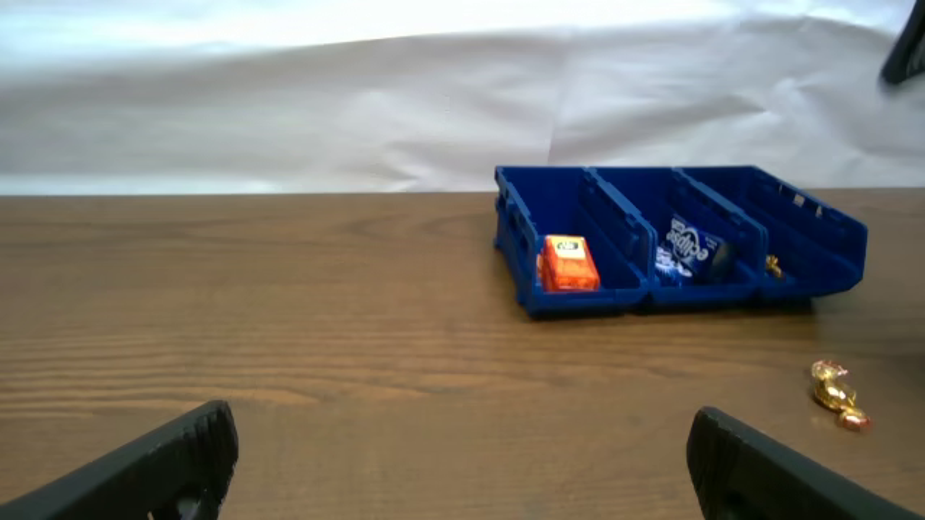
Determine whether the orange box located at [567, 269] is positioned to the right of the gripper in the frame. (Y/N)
Y
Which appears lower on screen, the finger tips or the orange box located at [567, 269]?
the finger tips
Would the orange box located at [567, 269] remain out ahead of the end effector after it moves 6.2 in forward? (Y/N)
Y
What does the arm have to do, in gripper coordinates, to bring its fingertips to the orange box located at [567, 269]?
right: 3.0 in, down: 4.2 in and forward: 11.0 in
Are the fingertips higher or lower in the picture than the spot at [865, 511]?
higher
